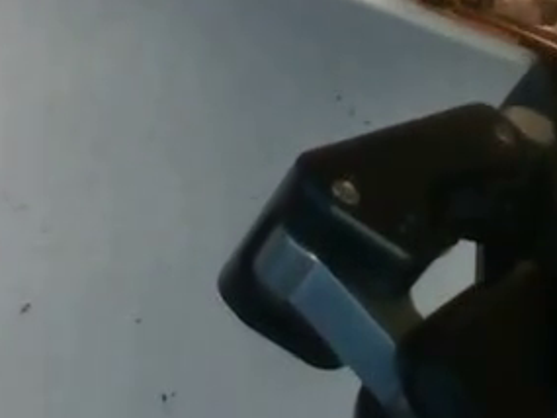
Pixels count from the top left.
What's the distance from my viewpoint to the surface at column 215, row 161? (Unit: mm) Roughly is fine. 396mm
Depth estimate for the surface at column 85, row 305, please. (Unit: mm) Roughly is fine. 410mm
the depth at the surface at column 88, row 6? (Unit: mm) Roughly is fine. 378mm
